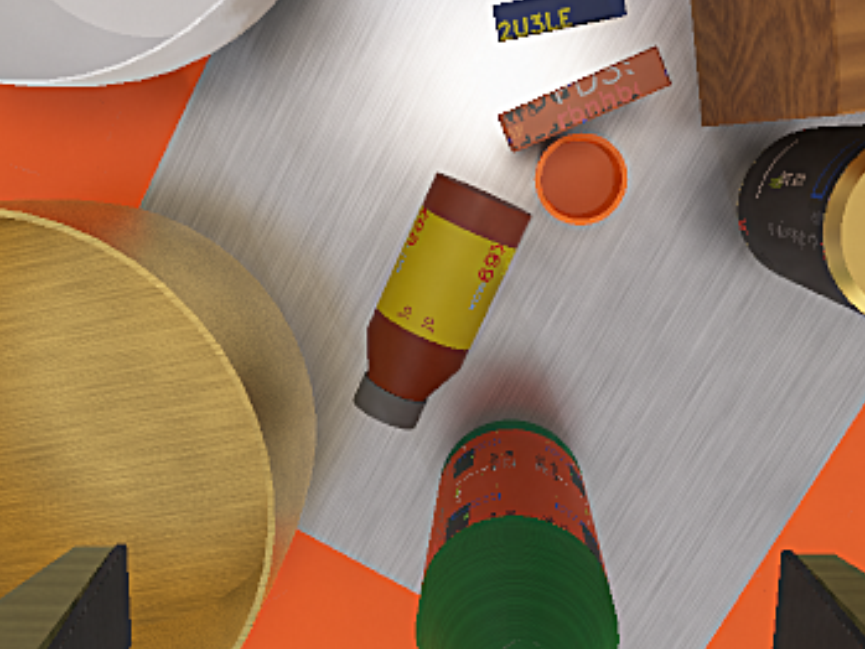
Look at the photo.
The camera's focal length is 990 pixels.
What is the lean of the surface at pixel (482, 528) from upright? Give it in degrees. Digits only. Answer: 0
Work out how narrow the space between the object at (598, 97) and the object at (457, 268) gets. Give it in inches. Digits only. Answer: 0.8
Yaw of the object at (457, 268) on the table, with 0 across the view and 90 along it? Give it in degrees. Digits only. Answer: 66
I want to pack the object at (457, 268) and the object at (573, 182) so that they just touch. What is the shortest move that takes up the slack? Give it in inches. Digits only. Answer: 0.2
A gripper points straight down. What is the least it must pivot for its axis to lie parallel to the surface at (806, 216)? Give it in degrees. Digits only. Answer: 0
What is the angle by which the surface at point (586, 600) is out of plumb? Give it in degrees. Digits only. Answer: 27
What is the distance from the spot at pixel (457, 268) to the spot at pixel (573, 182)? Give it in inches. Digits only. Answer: 2.8
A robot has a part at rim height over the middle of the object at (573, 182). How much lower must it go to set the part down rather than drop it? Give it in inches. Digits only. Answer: 0.9
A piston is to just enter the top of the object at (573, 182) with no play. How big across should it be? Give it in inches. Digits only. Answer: 1.3
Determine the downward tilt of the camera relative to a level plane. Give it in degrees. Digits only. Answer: 79
